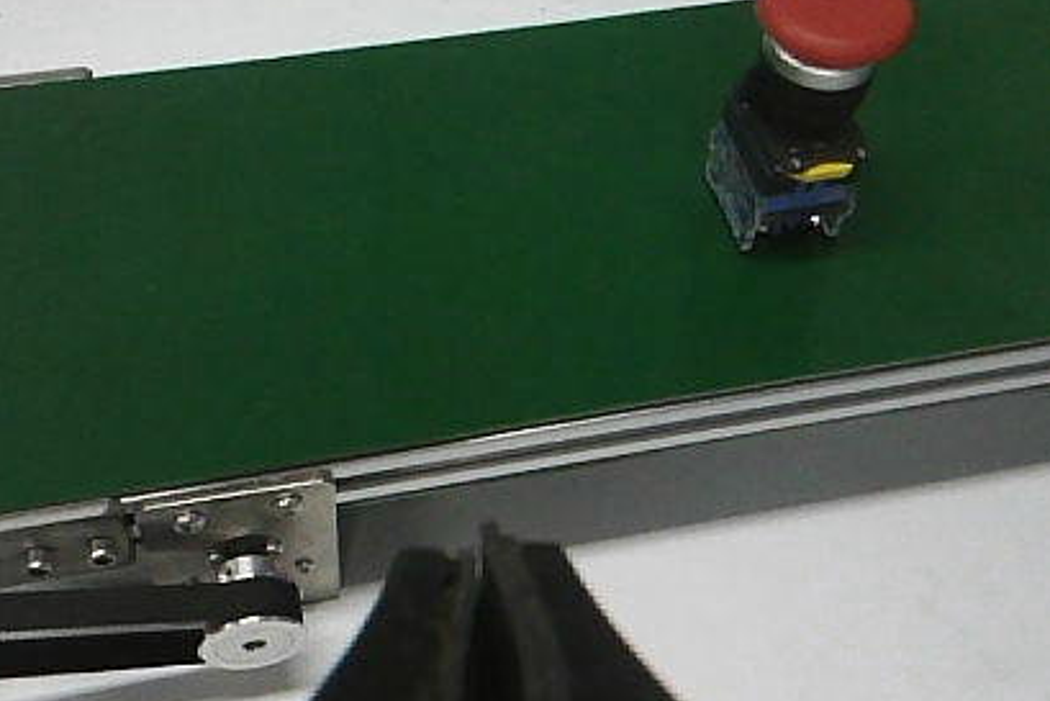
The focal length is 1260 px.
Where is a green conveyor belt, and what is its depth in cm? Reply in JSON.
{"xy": [114, 283], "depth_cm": 34.5}
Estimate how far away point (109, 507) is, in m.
0.304
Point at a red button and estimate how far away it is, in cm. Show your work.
Pixel: (825, 6)
Edge pixels: (758, 11), (912, 11)
Apparent size = 912 − 758 = 154 px
Actual size ≈ 3.5 cm
Depth = focal length × actual size ÷ apparent size = 1260 × 3.5 ÷ 154 = 28.6 cm
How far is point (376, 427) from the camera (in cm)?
32.0
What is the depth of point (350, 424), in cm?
32.0
